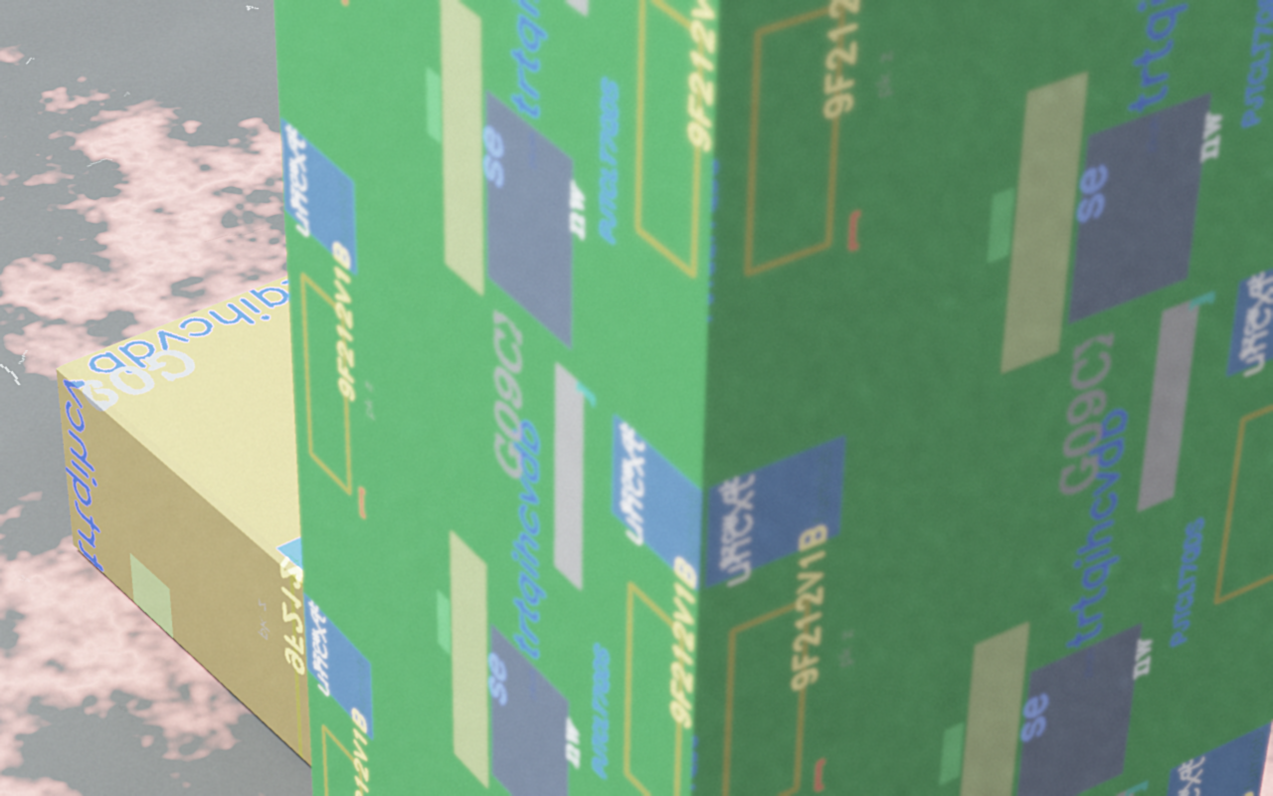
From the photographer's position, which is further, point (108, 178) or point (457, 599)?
point (108, 178)

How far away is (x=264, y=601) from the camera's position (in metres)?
0.418

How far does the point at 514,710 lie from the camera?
12.25 inches

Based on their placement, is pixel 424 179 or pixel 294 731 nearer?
pixel 424 179

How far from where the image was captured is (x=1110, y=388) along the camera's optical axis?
0.956ft

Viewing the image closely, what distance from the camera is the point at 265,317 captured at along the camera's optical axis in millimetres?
452

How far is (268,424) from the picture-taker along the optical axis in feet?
1.418

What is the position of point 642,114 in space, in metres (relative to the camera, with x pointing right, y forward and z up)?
(0.000, 0.257, 0.021)

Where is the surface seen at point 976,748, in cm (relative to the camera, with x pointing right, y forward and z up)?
(3.0, 30.6, -3.1)

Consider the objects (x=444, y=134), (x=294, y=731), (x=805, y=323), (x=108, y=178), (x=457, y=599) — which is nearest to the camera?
(x=805, y=323)

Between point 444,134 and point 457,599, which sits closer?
point 444,134

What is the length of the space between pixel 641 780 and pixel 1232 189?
0.071m

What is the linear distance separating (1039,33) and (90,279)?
27.4 centimetres

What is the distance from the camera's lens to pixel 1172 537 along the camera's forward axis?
1.008 ft

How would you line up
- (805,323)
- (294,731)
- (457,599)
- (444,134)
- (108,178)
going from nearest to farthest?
(805,323)
(444,134)
(457,599)
(294,731)
(108,178)

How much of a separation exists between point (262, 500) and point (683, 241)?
0.170 m

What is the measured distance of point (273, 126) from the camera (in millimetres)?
551

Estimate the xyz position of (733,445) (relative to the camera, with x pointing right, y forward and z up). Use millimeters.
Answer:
(8, 268, -4)

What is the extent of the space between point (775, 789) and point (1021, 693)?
0.027m

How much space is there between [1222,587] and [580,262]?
0.078 meters

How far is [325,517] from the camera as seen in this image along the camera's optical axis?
1.098 ft

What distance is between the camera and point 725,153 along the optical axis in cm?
25.1

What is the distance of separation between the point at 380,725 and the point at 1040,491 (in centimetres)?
8.0
